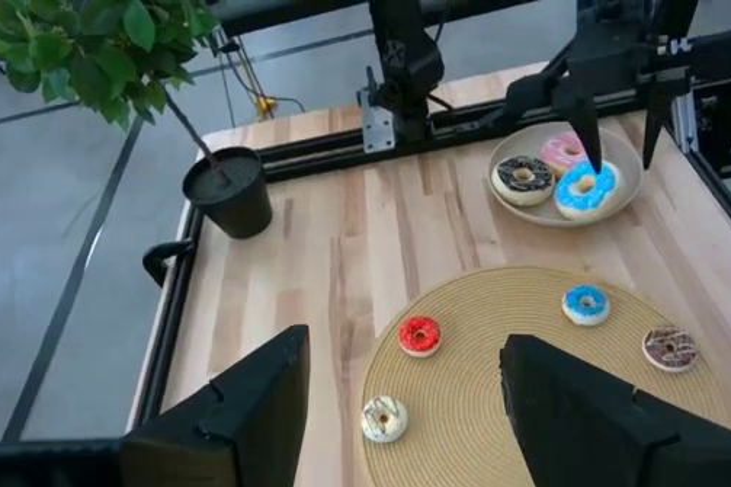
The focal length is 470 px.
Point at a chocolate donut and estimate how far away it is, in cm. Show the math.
Location: (523, 176)
Edge pixels: (493, 180), (552, 180)
Size in the image = 552 - 493 = 59 px
Real size ≈ 7.8 cm
Depth = focal length * real size / size in the image = 470 * 7.8 / 59 = 62.1 cm
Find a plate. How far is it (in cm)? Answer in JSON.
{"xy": [526, 143], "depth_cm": 68.6}
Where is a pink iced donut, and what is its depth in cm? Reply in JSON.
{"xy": [561, 151], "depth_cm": 65.0}
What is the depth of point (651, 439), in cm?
6.0
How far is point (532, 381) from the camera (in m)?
0.089
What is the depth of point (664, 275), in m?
0.544
